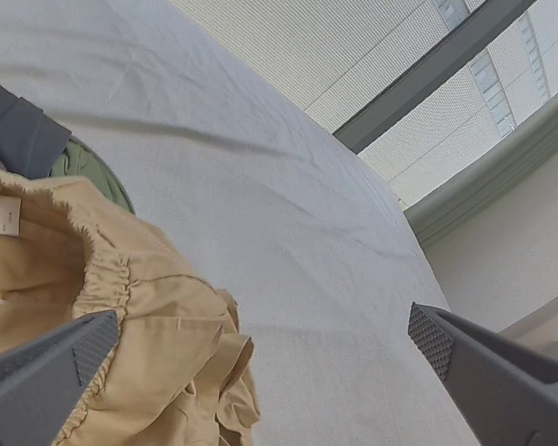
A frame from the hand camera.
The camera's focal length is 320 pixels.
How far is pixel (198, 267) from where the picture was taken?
392 millimeters

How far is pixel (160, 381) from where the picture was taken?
165 millimeters

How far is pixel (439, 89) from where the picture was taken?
1378 millimeters

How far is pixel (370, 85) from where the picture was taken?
1395 millimeters

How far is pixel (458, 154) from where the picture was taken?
1751 millimeters

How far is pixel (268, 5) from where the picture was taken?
1022 millimeters

